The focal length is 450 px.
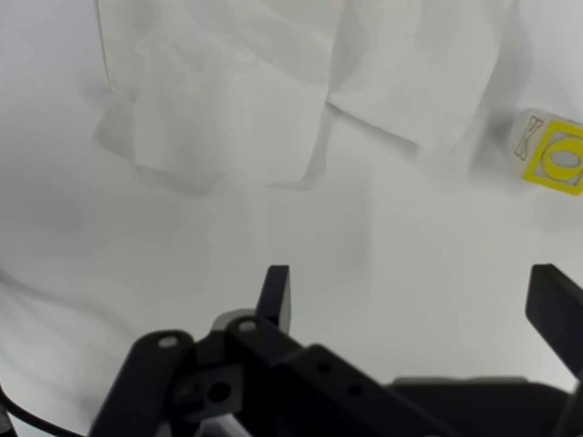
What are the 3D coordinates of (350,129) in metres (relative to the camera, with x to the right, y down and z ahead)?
(0.032, -0.048, 0.239)

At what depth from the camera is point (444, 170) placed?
239mm

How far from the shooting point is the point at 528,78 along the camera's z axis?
8.39 inches

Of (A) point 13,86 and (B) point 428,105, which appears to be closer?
(B) point 428,105

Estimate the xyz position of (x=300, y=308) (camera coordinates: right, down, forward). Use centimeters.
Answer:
(0.6, 5.9, 29.2)

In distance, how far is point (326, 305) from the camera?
28.8 cm

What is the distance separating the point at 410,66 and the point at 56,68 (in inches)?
7.45

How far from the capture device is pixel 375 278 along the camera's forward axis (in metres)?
0.27

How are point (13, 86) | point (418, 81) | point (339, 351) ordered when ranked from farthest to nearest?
point (339, 351)
point (13, 86)
point (418, 81)

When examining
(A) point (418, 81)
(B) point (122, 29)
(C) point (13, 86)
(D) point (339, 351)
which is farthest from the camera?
(D) point (339, 351)

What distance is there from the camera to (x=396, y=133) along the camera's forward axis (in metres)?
0.22

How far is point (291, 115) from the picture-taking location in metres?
0.24

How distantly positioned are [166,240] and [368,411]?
23.0 centimetres

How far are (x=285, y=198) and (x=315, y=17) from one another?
101 millimetres

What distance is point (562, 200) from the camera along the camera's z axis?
23.5cm

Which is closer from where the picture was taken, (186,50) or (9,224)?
(186,50)

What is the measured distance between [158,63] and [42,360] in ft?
0.82

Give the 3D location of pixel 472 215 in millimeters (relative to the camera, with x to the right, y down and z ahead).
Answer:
(103, -2, 247)

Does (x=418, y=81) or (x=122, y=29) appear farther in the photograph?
(x=122, y=29)

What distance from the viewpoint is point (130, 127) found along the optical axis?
25.4cm

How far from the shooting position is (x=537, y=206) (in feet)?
0.78

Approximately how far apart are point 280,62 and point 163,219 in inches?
4.82

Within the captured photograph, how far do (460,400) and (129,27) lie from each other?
22.8 centimetres
